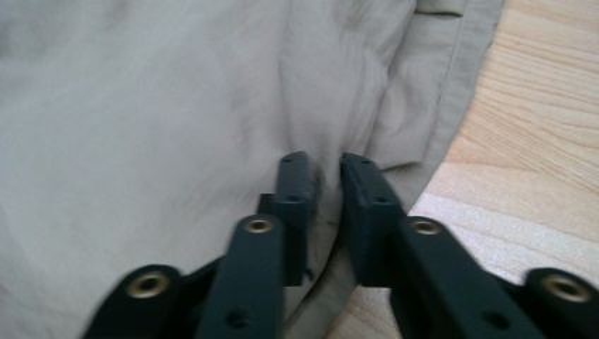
Operator: Looking at this photo, would you say the surface at (x=507, y=204) is nearer to the camera than the surface at (x=548, y=278)?
Robot: no
Operator: Depth estimate for the surface at (x=156, y=164), please.
Robot: 113 millimetres
Operator: depth from camera for the surface at (x=336, y=54)
Robot: 134 millimetres
Operator: what is distance of the surface at (x=259, y=137) to the camera
Robot: 117 millimetres
Operator: camera to the surface at (x=315, y=229) distance pls
Robot: 93 millimetres
Operator: Camera-to-surface at (x=551, y=226) range?
Robot: 111 millimetres
